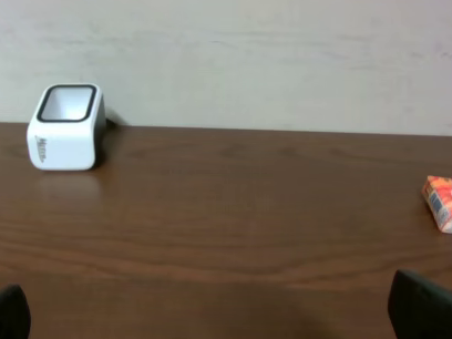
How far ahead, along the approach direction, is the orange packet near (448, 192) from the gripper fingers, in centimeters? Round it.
about 29 centimeters
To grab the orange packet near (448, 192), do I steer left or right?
right
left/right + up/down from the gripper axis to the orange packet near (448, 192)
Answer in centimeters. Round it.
right 28 centimeters, then down 11 centimeters
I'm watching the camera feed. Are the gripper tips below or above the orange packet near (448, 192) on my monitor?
below
